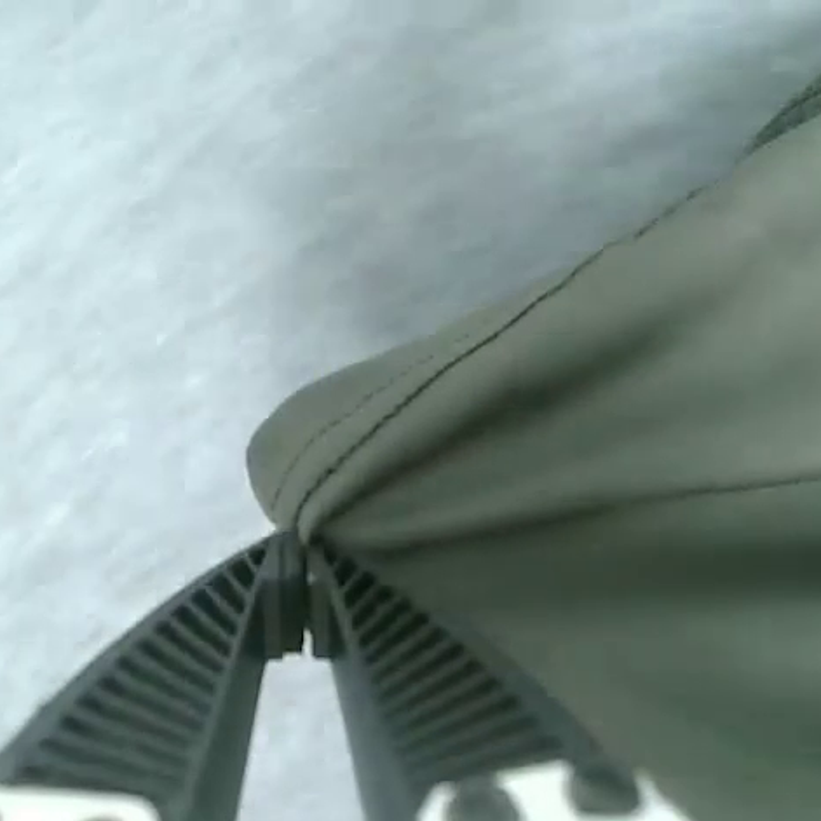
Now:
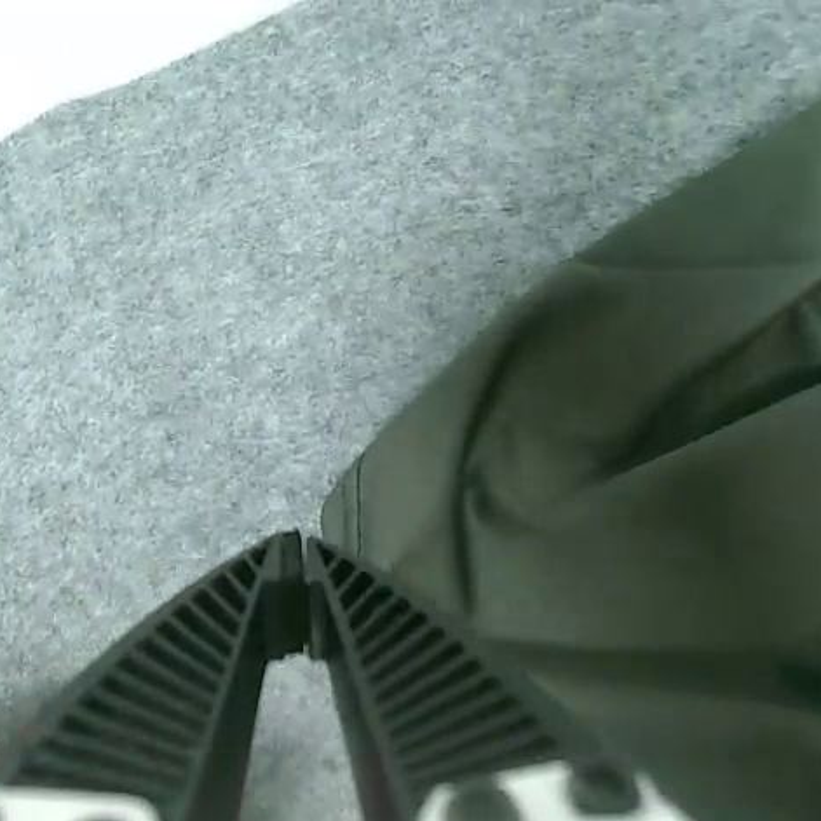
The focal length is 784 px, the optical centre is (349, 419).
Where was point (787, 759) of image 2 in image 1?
hidden
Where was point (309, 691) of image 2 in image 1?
hidden
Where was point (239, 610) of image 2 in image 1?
on the gripper
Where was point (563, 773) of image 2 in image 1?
on the gripper
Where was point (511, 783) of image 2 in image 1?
on the gripper
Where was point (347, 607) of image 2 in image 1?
on the gripper
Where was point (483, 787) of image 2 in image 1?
on the gripper
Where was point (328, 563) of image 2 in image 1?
on the gripper
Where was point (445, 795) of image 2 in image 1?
on the gripper
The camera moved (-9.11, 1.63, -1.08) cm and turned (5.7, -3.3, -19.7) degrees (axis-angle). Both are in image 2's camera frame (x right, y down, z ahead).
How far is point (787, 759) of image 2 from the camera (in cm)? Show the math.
In image 1: hidden, so can't triangulate
Depth ≈ 20.4 cm
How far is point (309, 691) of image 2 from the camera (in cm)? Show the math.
In image 1: hidden, so can't triangulate
Depth ≈ 24.1 cm
